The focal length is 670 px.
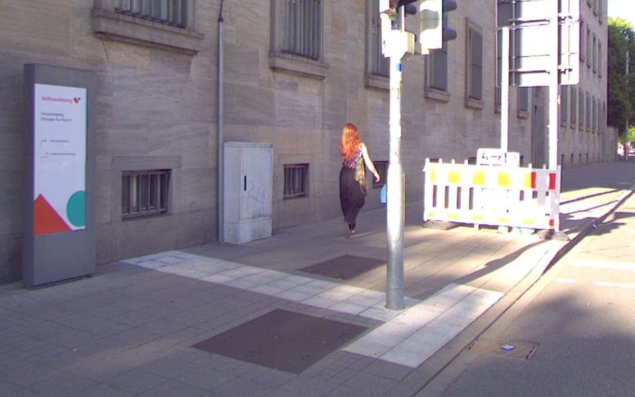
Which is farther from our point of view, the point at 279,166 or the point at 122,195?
the point at 279,166

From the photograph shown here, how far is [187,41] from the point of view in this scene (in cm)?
808

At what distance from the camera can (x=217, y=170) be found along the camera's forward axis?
8.90 meters

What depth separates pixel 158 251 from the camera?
7861 mm

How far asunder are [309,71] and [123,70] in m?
3.97

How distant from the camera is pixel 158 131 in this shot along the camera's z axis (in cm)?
787

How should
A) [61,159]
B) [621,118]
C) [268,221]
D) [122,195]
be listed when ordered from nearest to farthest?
1. [61,159]
2. [122,195]
3. [268,221]
4. [621,118]

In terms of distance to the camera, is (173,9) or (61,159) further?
(173,9)

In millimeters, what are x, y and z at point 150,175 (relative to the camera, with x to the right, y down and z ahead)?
(-2010, -274, 8179)

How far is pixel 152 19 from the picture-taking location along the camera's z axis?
312 inches

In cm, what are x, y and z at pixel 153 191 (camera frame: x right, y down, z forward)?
(-200, -9, 831)

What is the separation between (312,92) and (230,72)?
2.23 metres

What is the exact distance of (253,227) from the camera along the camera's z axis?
29.9 feet

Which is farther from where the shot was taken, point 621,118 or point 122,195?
point 621,118

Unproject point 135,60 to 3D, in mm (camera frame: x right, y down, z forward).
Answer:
(-2039, -1489, 7504)

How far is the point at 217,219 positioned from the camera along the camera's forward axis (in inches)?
352

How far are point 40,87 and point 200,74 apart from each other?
8.88ft

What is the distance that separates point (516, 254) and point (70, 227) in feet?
18.3

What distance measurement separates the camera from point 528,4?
16145mm

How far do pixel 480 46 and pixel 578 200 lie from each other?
546cm

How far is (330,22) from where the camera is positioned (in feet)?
37.6

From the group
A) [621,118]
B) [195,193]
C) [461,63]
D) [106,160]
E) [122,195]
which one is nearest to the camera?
[106,160]

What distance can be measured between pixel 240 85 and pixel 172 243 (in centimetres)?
238
